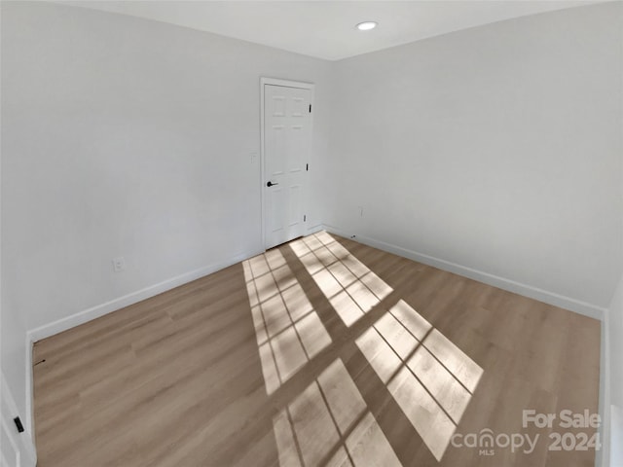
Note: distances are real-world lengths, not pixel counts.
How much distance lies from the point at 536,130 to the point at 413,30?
150 cm

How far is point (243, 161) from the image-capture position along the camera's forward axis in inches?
134

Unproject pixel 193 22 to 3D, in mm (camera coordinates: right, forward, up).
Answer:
(-1031, 2535, 1837)

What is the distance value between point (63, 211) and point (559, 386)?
3.83 meters

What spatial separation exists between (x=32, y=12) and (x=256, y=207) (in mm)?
2398

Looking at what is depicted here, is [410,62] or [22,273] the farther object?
[410,62]

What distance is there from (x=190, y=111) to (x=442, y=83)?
2.63 m

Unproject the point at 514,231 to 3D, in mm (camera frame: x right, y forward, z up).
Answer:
(2066, 2961, 25)

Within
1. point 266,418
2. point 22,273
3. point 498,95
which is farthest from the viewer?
point 498,95

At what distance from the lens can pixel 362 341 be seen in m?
2.38

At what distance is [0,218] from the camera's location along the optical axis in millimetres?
1955

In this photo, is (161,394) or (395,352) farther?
(395,352)

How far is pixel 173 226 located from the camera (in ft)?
9.68

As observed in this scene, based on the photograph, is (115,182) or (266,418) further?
(115,182)

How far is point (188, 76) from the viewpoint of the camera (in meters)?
2.72

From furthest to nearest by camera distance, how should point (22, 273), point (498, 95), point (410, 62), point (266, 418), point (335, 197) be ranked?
point (335, 197) → point (410, 62) → point (498, 95) → point (22, 273) → point (266, 418)

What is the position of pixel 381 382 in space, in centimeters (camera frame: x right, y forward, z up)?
(48, 199, -102)

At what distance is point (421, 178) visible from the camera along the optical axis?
351 centimetres

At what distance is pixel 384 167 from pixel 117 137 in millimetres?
2944

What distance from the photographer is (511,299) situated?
2.96 m

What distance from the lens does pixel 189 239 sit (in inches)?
122

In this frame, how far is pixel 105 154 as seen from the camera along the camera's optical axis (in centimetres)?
238

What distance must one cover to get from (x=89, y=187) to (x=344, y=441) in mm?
2601
